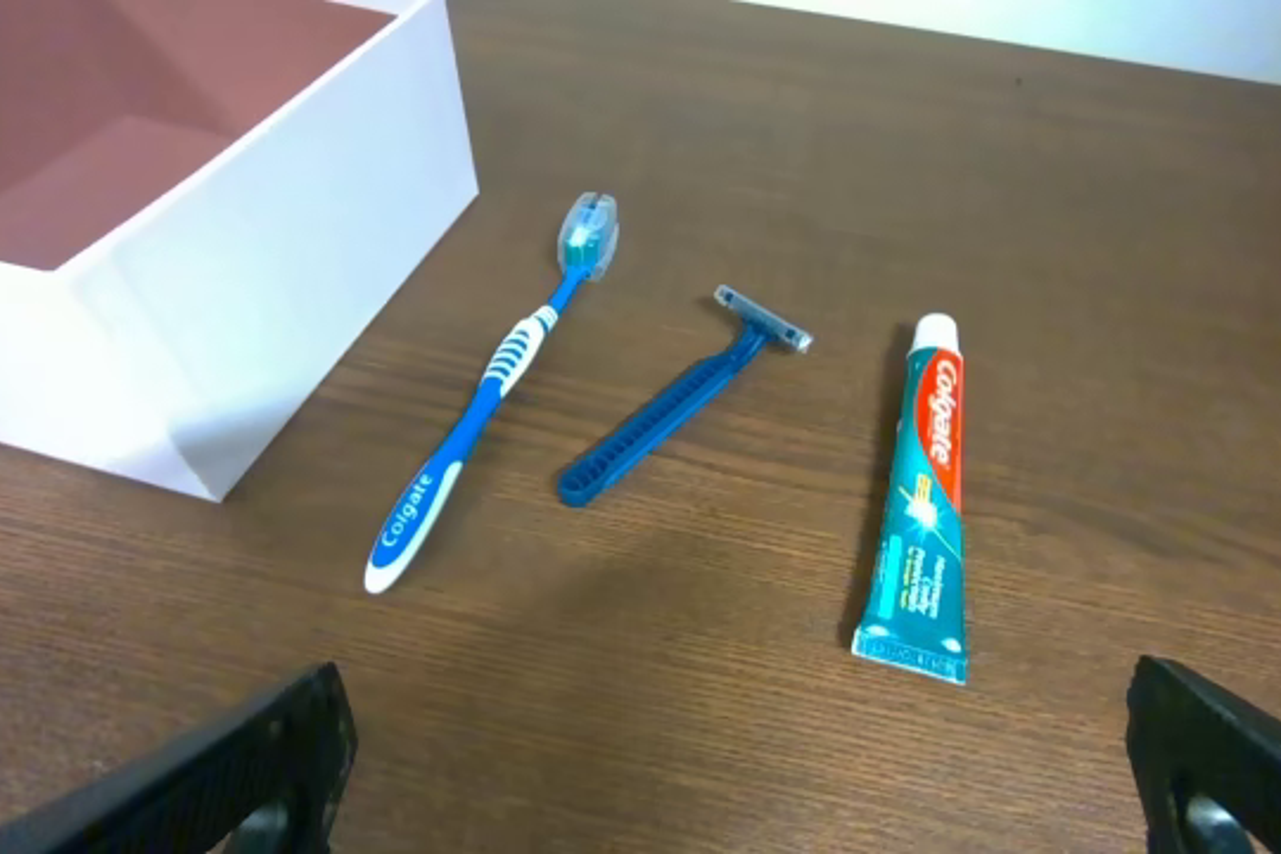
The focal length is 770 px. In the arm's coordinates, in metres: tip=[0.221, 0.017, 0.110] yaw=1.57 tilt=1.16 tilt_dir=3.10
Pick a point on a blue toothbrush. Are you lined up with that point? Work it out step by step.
Blue toothbrush: pixel (494, 392)
Spot straight below the gripper: below the picture
Error right in the picture ≈ -0.074 m
Error up in the picture ≈ 0.156 m
Picture right, in the arm's axes = (cos(yaw), sin(yaw)) = (cos(1.57), sin(1.57)) = (0.001, 1.000)
Picture up, in the arm's axes = (-sin(yaw), cos(yaw)) = (-1.000, 0.001)
Move = error right × picture right + error up × picture up = -0.074 × (0.001, 1.000) + 0.156 × (-1.000, 0.001) = (-0.156, -0.074) m
New position = tip + move = (0.221, 0.017) + (-0.156, -0.074) = (0.065, -0.057) m
Distance to move = √((-0.156)² + (-0.074)²) = 0.173 m
Lined up (within 0.02 m)? 0.173 ≥ 0.02, so no
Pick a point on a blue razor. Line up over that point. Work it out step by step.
Blue razor: pixel (684, 411)
Spot straight below the gripper: below the picture
Error right in the picture ≈ -0.005 m
Error up in the picture ≈ 0.157 m
Picture right, in the arm's axes = (cos(yaw), sin(yaw)) = (cos(1.57), sin(1.57)) = (0.001, 1.000)
Picture up, in the arm's axes = (-sin(yaw), cos(yaw)) = (-1.000, 0.001)
Move = error right × picture right + error up × picture up = -0.005 × (0.001, 1.000) + 0.157 × (-1.000, 0.001) = (-0.157, -0.005) m
New position = tip + move = (0.221, 0.017) + (-0.157, -0.005) = (0.064, 0.012) m
Distance to move = √((-0.157)² + (-0.005)²) = 0.157 m
Already lined up (within 0.02 m)? 0.157 ≥ 0.02, so no
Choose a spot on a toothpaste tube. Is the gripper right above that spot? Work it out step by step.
Toothpaste tube: pixel (923, 485)
Spot straight below the gripper: below the picture
Error right in the picture ≈ 0.076 m
Error up in the picture ≈ 0.120 m
Picture right, in the arm's axes = (cos(yaw), sin(yaw)) = (cos(1.57), sin(1.57)) = (0.001, 1.000)
Picture up, in the arm's axes = (-sin(yaw), cos(yaw)) = (-1.000, 0.001)
Move = error right × picture right + error up × picture up = 0.076 × (0.001, 1.000) + 0.120 × (-1.000, 0.001) = (-0.120, 0.076) m
New position = tip + move = (0.221, 0.017) + (-0.120, 0.076) = (0.101, 0.093) m
Distance to move = √((-0.120)² + 0.076²) = 0.142 m
Lined up (within 0.02 m)? 0.142 ≥ 0.02, so no
